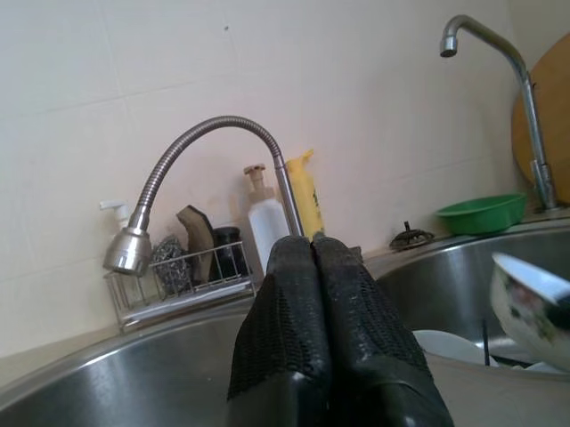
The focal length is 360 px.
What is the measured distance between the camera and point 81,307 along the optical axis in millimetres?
537

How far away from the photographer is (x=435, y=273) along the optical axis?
20.89 inches

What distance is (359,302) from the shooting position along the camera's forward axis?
65 mm

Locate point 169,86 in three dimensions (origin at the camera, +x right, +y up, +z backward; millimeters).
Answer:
(-188, 202, -574)

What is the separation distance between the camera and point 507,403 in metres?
0.19

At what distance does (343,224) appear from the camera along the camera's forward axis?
0.62 m

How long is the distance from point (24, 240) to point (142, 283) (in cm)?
19.0

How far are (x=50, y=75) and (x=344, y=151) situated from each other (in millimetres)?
474

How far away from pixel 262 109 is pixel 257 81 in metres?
0.05

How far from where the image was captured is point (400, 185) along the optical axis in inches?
25.70

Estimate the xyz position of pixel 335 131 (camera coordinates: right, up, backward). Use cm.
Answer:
(8.2, 14.2, -62.3)

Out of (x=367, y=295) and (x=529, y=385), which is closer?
(x=367, y=295)

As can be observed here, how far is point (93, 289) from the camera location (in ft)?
1.77

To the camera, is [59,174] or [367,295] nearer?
[367,295]

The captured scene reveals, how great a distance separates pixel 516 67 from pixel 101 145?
0.68 m

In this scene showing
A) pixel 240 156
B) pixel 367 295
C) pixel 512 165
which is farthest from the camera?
pixel 512 165

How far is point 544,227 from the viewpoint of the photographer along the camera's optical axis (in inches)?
20.54

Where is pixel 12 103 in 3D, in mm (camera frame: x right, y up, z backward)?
(-407, 162, -530)

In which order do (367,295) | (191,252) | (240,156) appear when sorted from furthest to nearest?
1. (240,156)
2. (191,252)
3. (367,295)

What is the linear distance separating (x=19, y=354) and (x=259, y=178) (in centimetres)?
42.9

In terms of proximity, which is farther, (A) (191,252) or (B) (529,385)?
(A) (191,252)

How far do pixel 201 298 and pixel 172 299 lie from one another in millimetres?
41

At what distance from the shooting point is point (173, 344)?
1.521 feet
